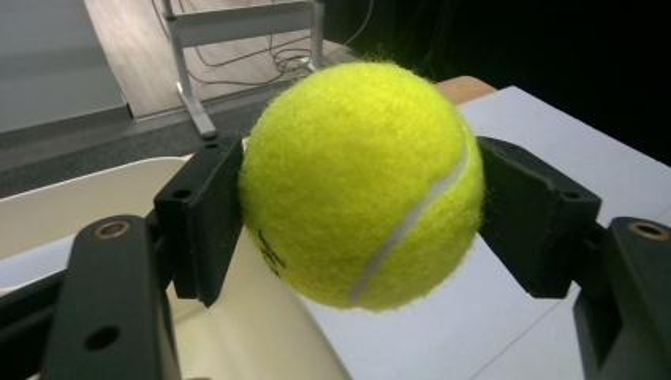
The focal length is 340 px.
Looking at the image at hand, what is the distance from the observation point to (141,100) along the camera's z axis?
176.7 centimetres

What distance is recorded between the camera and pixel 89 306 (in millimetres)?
54

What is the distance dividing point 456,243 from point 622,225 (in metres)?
0.03

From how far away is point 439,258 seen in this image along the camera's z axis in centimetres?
8.7

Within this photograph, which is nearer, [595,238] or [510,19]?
[595,238]

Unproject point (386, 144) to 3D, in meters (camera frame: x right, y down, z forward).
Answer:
(0.012, -0.010, 0.080)

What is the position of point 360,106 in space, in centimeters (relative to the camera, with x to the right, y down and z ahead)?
(0.6, -2.0, 8.2)

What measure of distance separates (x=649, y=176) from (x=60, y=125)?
191.6 centimetres

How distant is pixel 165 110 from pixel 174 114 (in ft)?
0.23

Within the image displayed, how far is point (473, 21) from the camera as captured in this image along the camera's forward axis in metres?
1.41

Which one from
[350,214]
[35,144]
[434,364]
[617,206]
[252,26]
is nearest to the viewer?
[350,214]

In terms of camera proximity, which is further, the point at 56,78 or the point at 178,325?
the point at 56,78

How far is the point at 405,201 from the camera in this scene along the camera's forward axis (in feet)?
0.26

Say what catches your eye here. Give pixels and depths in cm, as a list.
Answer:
- ball [361,186]: 8.0 cm

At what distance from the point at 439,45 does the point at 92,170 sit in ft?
5.12

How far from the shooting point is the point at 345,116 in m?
0.08

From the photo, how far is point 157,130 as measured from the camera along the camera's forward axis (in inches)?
62.69

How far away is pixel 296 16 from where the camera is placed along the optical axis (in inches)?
74.32
